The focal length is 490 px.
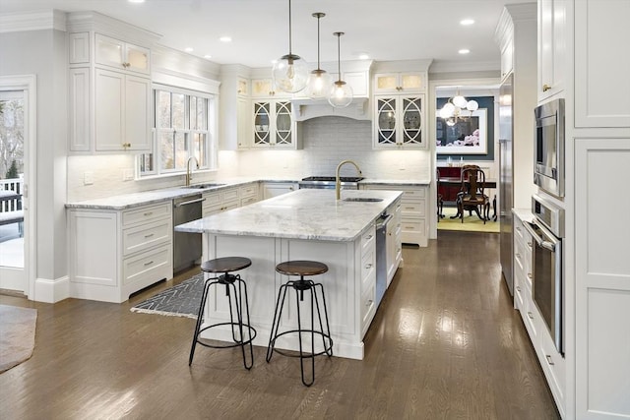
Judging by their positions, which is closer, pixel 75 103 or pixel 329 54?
pixel 75 103

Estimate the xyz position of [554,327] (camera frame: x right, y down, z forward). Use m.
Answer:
(1.18, 0.58, 2.44)

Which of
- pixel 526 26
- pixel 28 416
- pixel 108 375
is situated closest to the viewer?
pixel 28 416

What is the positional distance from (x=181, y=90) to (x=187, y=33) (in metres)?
1.24

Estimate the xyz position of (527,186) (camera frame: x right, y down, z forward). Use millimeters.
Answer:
(1900, -212, 4414)

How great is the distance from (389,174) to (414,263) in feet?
6.68

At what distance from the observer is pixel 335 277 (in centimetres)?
326

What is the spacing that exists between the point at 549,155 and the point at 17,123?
4.59m

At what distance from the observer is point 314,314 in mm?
3340

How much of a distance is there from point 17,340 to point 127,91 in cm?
254

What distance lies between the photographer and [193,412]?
8.32 feet

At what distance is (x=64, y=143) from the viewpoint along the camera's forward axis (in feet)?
14.8

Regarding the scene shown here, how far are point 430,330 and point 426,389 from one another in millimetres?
994

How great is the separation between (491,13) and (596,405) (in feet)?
11.8

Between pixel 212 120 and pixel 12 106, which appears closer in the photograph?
pixel 12 106

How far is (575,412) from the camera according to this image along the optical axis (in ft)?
7.59

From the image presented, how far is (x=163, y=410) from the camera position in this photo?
2557 mm

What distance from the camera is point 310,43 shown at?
5785 millimetres

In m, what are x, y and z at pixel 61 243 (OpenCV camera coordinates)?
(-2.34, 0.31, 4.54)

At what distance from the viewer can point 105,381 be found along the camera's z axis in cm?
290

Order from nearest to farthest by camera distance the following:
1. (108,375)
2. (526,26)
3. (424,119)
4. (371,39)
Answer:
1. (108,375)
2. (526,26)
3. (371,39)
4. (424,119)

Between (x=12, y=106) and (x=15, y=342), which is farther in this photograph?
(x=12, y=106)

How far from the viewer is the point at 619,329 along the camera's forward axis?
2.25 meters
